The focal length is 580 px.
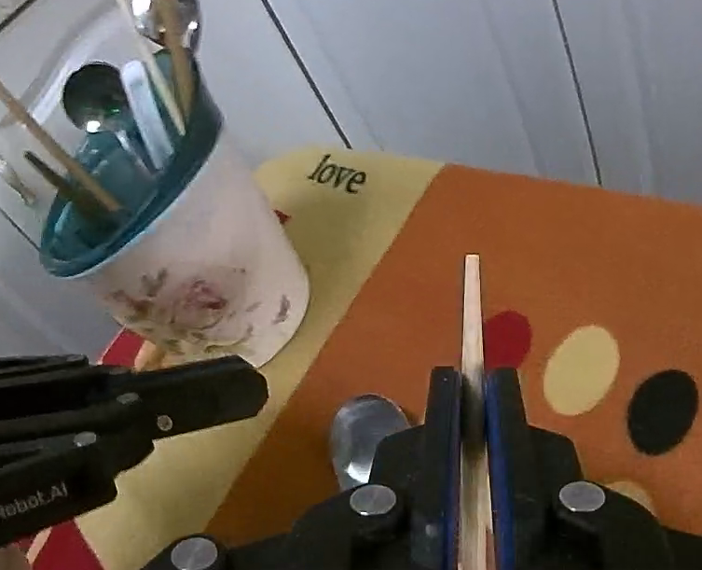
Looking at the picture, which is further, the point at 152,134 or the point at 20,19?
the point at 20,19

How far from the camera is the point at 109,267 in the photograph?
0.775ft

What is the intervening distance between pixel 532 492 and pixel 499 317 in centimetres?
18.5

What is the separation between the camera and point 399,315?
291 mm

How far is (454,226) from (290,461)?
152mm

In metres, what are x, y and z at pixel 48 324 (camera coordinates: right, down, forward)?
(-0.402, 0.057, 0.685)

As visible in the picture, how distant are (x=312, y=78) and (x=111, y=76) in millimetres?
631

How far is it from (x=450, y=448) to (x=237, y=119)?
2.589 ft

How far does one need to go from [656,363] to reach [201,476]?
229 mm

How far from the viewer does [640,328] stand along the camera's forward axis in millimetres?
221

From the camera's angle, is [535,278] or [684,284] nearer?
[684,284]

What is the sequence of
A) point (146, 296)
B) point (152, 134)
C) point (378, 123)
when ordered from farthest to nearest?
1. point (378, 123)
2. point (152, 134)
3. point (146, 296)

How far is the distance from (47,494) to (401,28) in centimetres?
66.9

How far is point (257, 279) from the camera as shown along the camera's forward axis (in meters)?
0.287

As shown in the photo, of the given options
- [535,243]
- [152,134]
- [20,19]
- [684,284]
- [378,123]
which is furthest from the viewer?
[378,123]

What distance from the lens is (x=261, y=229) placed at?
0.288 meters

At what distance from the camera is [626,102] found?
0.536 metres

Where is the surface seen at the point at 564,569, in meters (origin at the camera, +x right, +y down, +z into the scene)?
(0.028, 0.040, 0.069)

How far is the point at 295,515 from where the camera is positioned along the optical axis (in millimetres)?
249

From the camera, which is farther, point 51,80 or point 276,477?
point 51,80

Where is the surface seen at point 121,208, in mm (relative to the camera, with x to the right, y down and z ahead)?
(-134, -41, 312)

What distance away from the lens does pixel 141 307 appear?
10.18 inches

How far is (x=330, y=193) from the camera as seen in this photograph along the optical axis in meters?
0.384
